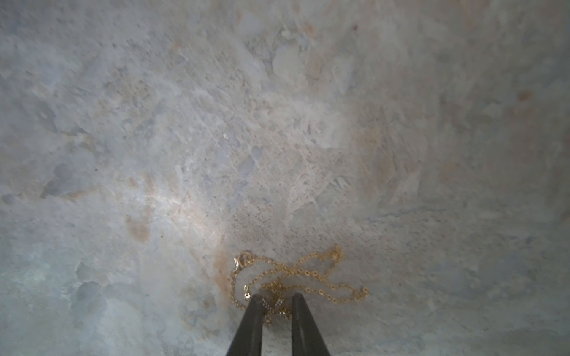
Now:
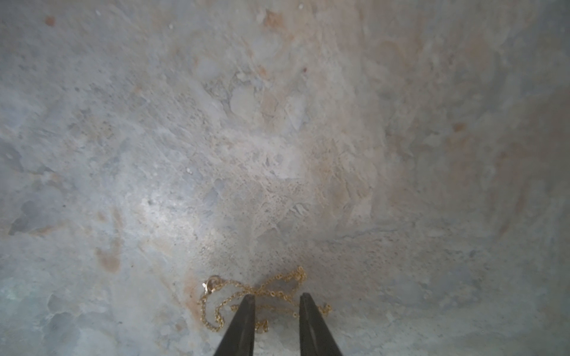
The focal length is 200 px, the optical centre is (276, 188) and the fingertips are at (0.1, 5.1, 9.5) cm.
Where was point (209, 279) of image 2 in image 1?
[240, 253]
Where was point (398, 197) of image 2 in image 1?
[450, 173]
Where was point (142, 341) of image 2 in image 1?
[168, 316]
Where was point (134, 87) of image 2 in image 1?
[173, 44]
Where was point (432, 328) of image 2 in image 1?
[477, 320]
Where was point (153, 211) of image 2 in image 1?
[186, 179]
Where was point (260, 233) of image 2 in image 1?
[297, 207]
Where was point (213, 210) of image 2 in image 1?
[248, 180]
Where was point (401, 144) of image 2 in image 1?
[457, 114]
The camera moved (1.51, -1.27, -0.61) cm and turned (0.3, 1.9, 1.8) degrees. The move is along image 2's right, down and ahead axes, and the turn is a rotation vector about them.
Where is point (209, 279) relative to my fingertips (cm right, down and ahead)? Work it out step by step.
Match in image 1: (240, 253)
Lens distortion: small
Without the rotation = (240, 253) rotated by (-0.3, -1.9, -1.8) degrees = (235, 256)
Parallax in x = 235 - 209 = 26 px
Pixels from centre = 235 - 276 = -41 px
Depth = (focal length × move right - pixels from centre × move ahead) / parallax = (200 × 1.51 - (-41) × (-0.61)) / 26 = (302 - 25.01) / 26 = 276.99 / 26 = 10.7 cm
Right of the camera ≈ -3.6 cm
Down from the camera ≈ 4.5 cm
Offset = (right, down, depth) - fingertips = (-3.6, 4.5, 10.7) - (0.1, 5.1, 9.5) = (-3.7, -0.6, 1.2) cm
Is that point where the fingertips would close? maybe
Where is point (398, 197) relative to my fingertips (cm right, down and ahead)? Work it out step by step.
Match in image 1: (450, 173)
Lens distortion: small
Without the rotation = (450, 173) rotated by (-0.3, -1.9, -1.8) degrees = (438, 169)
Parallax in x = 438 - 398 = 40 px
Pixels from centre = 438 - 276 = 162 px
Depth = (focal length × move right - pixels from centre × move ahead) / parallax = (200 × 1.51 - 162 × (-0.61)) / 40 = (302 - (-98.82)) / 40 = 400.82 / 40 = 10.0 cm
Right of the camera = (x - centre x) × depth / focal length = (398 - 276) × 10.0 / 200 = 6.1 cm
Down from the camera = (y - centre y) × depth / focal length = (197 - 188) × 10.0 / 200 = 0.5 cm
Offset = (right, down, depth) - fingertips = (6.1, 0.5, 10.0) - (0.1, 5.1, 9.5) = (6.0, -4.6, 0.5) cm
Is that point where the fingertips would close? no
